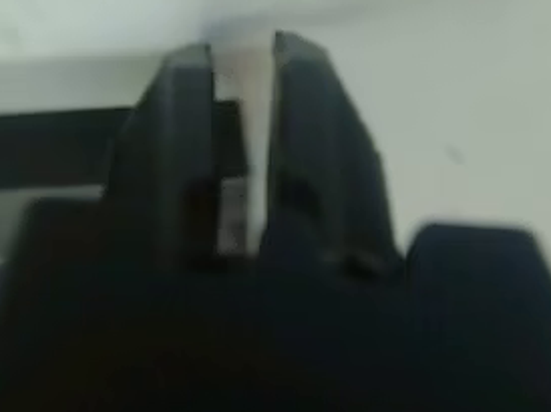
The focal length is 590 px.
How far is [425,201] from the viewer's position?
0.159m

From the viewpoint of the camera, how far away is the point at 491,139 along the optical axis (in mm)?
146

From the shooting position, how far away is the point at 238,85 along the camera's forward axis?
12.9 cm

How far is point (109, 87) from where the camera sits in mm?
131

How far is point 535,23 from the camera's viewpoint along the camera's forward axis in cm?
12.5

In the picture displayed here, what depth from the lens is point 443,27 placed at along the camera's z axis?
0.124m

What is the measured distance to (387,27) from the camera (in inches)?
4.87

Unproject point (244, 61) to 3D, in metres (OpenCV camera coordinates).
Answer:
(-0.007, -0.032, 0.127)

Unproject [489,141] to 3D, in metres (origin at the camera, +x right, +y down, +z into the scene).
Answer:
(0.052, -0.016, 0.146)

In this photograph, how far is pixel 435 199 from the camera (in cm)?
15.9

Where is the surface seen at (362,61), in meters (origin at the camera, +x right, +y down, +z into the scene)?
(0.019, -0.032, 0.129)

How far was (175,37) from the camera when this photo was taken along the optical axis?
0.123m
